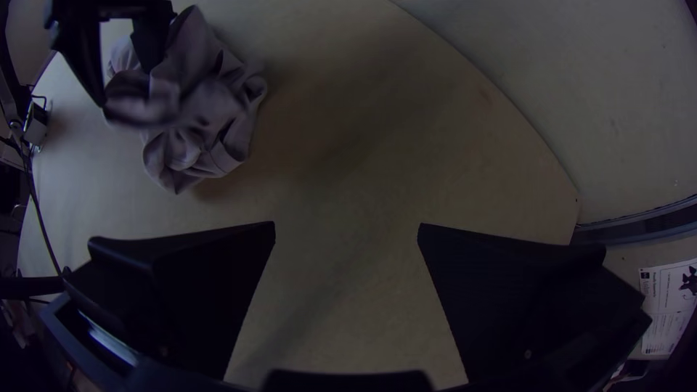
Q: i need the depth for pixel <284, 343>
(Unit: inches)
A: 8.6 inches
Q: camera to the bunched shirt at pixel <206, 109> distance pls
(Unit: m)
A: 0.214 meters
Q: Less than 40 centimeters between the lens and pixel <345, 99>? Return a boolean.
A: True
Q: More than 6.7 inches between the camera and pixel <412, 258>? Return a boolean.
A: True
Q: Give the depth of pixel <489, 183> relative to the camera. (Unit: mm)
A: 301 millimeters
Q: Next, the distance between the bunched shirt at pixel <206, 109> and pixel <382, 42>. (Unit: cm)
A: 25.3 centimeters
